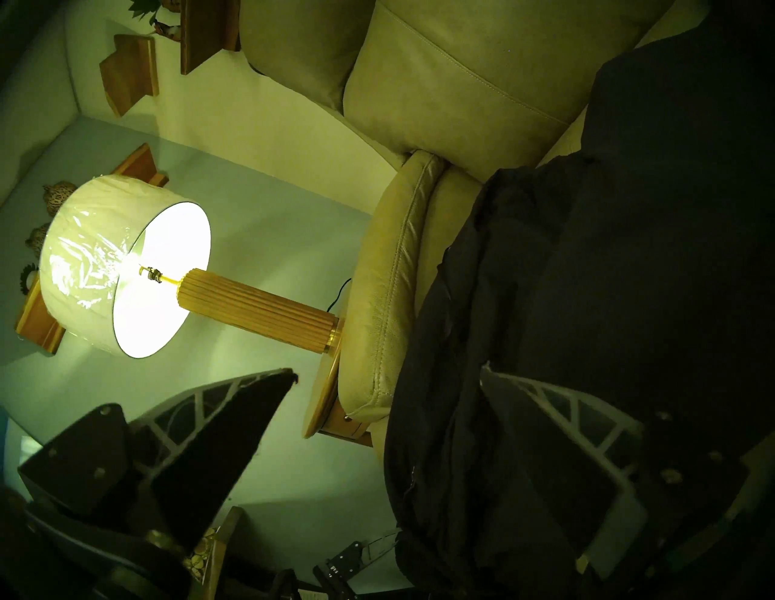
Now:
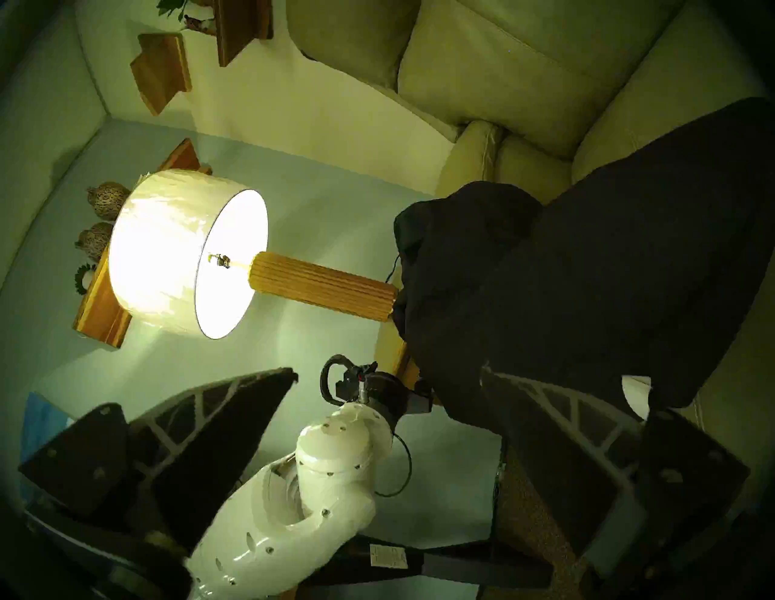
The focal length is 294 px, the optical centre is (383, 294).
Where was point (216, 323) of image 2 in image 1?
[139, 342]
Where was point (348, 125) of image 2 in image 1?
[310, 146]
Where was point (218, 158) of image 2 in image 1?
[176, 167]
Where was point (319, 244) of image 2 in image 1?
[266, 265]
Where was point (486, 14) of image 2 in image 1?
[428, 33]
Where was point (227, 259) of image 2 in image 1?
[158, 273]
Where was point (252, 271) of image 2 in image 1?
[181, 288]
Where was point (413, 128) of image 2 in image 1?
[374, 156]
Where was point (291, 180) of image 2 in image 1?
[248, 195]
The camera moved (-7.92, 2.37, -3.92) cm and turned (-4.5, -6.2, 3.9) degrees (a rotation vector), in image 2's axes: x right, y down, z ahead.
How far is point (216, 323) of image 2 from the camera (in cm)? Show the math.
Match in image 1: (139, 342)
Lens distortion: too large to triangulate
Estimated depth ≈ 85.6 cm
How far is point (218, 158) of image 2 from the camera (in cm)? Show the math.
Match in image 1: (176, 167)
Lens distortion: too large to triangulate
Estimated depth ≈ 139.8 cm
